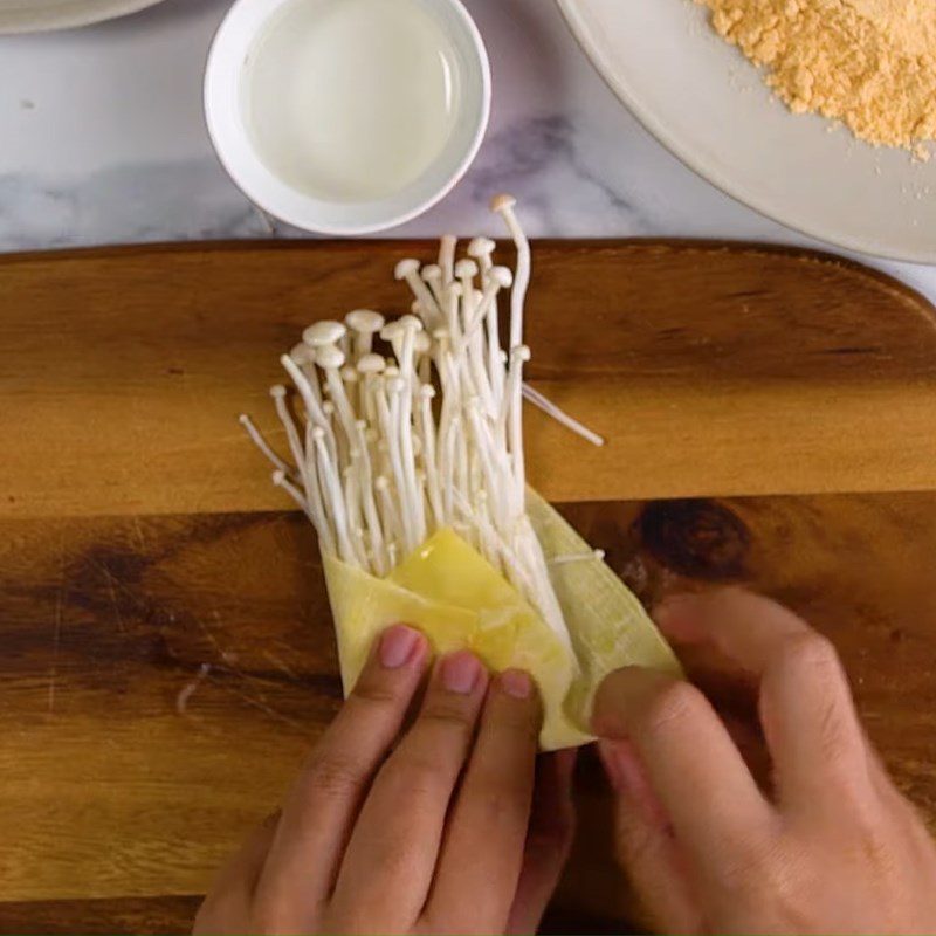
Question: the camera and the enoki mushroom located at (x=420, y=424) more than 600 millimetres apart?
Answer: No

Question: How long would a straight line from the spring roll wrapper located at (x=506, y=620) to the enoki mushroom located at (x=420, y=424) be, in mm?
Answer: Around 47 millimetres.

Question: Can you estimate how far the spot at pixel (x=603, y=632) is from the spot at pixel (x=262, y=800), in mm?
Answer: I get 86 millimetres.

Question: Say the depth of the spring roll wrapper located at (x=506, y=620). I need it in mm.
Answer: Estimated at 392 millimetres.

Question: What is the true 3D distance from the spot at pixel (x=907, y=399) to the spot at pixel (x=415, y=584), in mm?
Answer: About 118 millimetres.

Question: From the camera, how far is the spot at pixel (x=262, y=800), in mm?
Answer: Somewhere near 406 millimetres.

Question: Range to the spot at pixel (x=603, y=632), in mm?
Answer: That's 398 millimetres.

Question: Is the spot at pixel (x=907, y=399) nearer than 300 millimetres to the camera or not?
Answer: No

